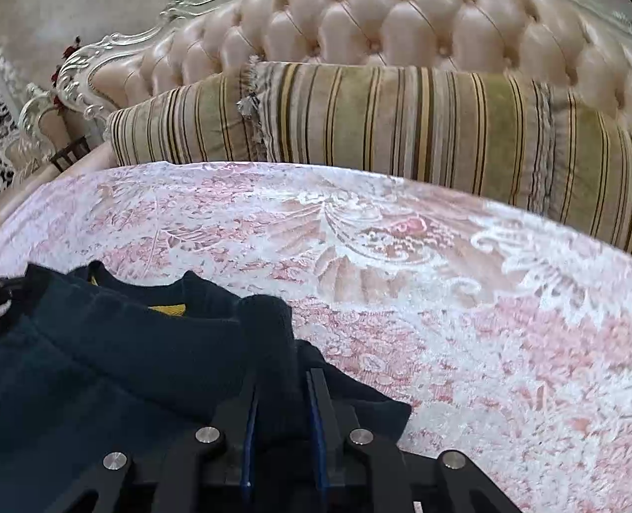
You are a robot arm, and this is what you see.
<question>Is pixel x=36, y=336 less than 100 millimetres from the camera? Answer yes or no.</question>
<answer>No.</answer>
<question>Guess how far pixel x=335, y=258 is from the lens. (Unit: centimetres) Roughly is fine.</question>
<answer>About 20 centimetres from the camera.</answer>
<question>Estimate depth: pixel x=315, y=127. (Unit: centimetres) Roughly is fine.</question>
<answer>I'd say 48 centimetres.</answer>
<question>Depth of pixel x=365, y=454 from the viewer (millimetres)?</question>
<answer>Approximately 64 millimetres.</answer>
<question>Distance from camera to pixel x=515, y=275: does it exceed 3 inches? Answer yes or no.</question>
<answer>Yes.</answer>
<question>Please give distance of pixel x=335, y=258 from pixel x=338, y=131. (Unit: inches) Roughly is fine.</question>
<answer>~13 inches</answer>
